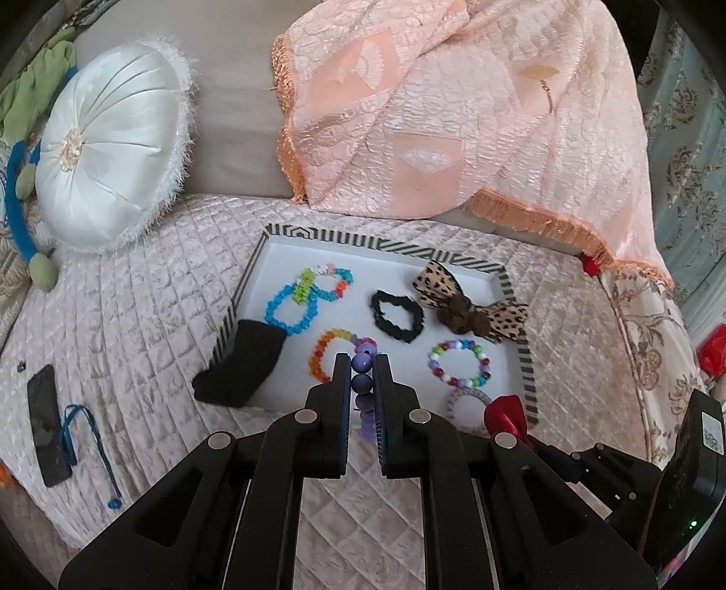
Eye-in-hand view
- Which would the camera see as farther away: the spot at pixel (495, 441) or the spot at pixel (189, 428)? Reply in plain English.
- Between the spot at pixel (495, 441) and the spot at pixel (189, 428), the greater distance from the camera belongs to the spot at pixel (189, 428).
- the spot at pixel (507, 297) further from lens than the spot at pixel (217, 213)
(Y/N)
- N
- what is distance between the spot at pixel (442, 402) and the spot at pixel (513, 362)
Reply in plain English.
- The segment joining the spot at pixel (442, 402) and the spot at pixel (513, 362) has a length of 4.2 inches.
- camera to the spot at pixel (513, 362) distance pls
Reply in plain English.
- Seen from the camera, the spot at pixel (513, 362) lies at a depth of 11.6 inches.
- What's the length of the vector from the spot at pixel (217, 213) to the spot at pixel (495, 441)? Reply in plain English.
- The actual distance between the spot at pixel (217, 213) and the spot at pixel (495, 441) is close to 18.8 inches.
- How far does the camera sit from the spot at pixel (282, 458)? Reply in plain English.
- From where the picture was taken, the spot at pixel (282, 458) is about 2.4 inches away.
